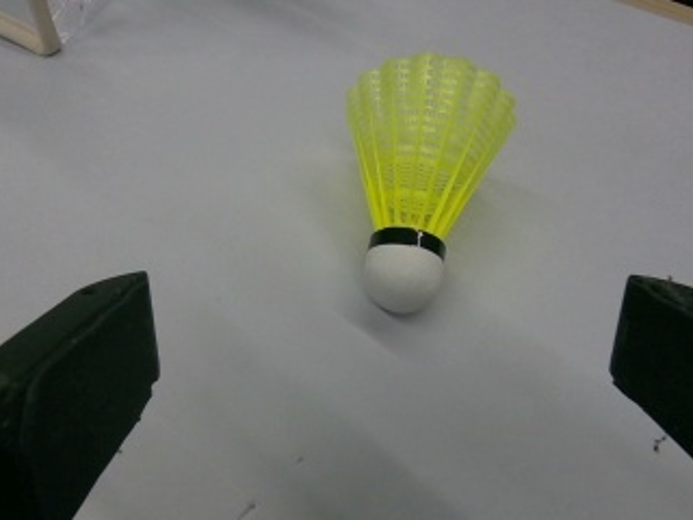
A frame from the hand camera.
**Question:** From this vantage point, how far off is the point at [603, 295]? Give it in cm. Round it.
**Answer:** It's roughly 18 centimetres from the lens.

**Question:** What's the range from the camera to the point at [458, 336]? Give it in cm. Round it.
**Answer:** I'd say 16 centimetres.

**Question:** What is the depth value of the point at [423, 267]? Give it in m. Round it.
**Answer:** Its depth is about 0.15 metres.

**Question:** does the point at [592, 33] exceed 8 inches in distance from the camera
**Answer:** Yep

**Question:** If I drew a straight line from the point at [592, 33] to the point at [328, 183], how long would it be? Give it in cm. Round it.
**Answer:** It's about 22 centimetres.

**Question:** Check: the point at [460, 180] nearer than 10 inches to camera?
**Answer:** Yep

